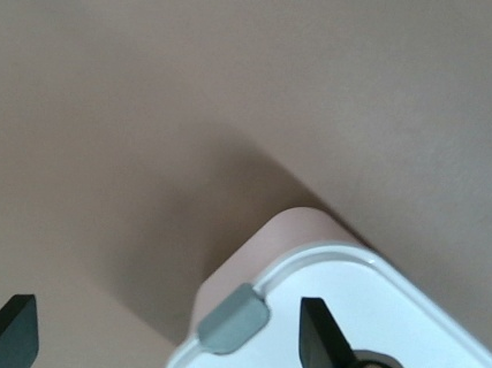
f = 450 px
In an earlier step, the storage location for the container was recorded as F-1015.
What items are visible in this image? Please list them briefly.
White-lidded container with grey tab, dark gripper fingers, beige surface
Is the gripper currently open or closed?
Open
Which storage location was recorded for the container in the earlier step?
The recorded storage location was F-1015.
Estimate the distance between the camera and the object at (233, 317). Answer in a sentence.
It's roughly 358 millimeters from the lens.
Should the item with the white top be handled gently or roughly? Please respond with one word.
Gently
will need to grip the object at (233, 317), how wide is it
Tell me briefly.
36 millimeters or so.
